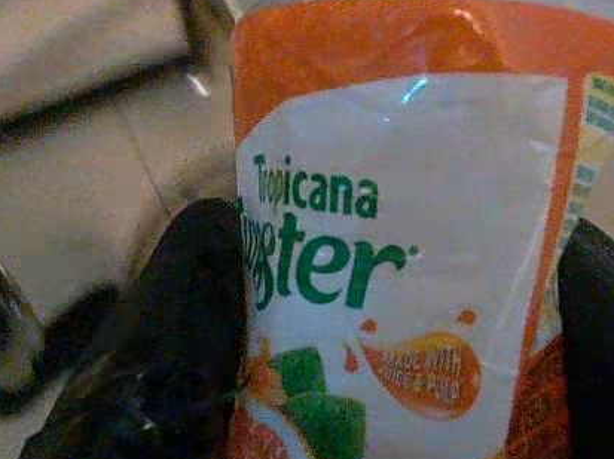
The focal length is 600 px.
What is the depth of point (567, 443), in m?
0.069
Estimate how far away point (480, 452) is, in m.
0.062
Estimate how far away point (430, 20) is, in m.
0.060
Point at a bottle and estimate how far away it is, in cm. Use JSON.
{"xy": [437, 69], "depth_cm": 6.1}
